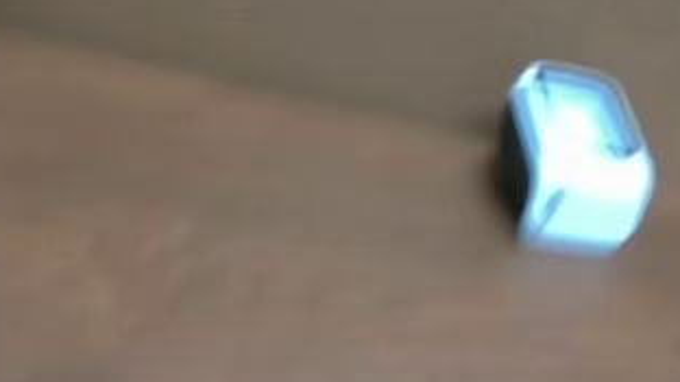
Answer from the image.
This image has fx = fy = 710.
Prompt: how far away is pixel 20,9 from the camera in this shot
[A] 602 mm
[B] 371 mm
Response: [A]

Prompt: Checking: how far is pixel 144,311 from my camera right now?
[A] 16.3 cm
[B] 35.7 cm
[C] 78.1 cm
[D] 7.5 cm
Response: [B]

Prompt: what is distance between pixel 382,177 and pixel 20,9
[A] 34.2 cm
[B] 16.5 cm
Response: [A]

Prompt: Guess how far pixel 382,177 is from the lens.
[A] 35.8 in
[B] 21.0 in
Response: [B]

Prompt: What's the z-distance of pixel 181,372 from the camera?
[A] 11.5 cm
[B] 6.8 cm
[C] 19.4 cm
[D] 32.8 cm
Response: [D]

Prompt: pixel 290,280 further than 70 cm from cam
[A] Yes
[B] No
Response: [B]

